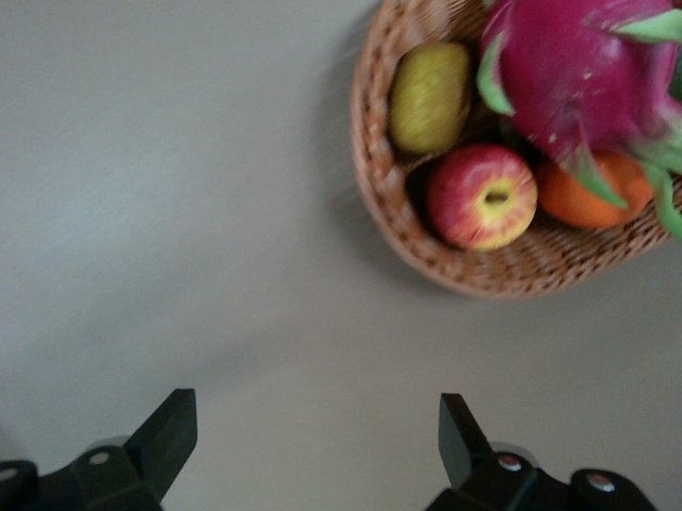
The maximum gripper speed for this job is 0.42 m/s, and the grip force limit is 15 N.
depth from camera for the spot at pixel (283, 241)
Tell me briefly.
The depth is 33.2 cm.
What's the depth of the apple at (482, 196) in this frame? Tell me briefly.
Its depth is about 26.2 cm.
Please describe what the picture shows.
The picture shows a woven basket of assorted fruit on a pale surface, with the two black fingers of a gripper at the lower edge.
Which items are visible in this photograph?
A wicker basket, a dragon fruit, a red apple, an orange fruit, a brownish-green oval fruit resembling a kiwi, and two black gripper fingers are visible on or above a pale surface.
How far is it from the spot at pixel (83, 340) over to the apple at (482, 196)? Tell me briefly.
Somewhere around 33.0 cm.
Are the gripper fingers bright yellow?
No, they are black.
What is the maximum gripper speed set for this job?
The maximum gripper speed is 0.42 m/s.
